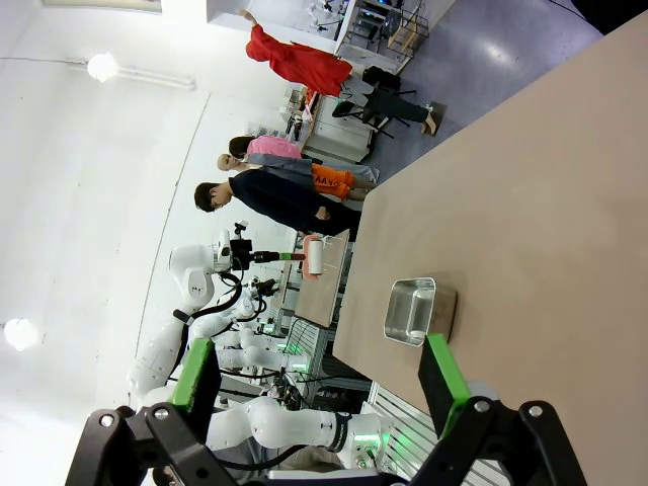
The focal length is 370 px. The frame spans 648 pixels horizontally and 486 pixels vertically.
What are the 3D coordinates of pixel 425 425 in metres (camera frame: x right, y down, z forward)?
(0.248, 0.439, 0.818)

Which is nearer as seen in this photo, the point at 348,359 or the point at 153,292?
the point at 348,359

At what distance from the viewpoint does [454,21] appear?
2768 mm

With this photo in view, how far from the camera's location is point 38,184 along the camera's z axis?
168.78 inches

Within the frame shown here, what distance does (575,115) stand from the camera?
422mm

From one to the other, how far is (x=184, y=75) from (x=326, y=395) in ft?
16.300

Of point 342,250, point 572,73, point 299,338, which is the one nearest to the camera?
point 572,73

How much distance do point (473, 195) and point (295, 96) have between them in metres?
4.995

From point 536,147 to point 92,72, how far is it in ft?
13.097

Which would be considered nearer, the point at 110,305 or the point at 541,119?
the point at 541,119

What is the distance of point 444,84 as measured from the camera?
8.996 ft

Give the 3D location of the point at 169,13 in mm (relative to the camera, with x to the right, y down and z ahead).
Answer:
(-1945, -2923, 3637)

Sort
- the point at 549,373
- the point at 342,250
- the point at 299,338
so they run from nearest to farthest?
the point at 549,373 → the point at 342,250 → the point at 299,338

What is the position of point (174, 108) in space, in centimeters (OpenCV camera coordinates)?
(-234.7, -216.8, 511.5)

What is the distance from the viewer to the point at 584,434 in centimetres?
29.8

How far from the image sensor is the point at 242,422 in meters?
0.924

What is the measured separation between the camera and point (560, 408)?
346 mm

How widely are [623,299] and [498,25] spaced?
8.273ft

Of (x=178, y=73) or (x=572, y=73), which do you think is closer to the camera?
(x=572, y=73)

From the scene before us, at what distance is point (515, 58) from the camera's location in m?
1.817

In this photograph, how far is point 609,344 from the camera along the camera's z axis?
309 mm

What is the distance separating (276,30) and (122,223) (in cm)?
340.7

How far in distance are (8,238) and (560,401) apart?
628.4cm
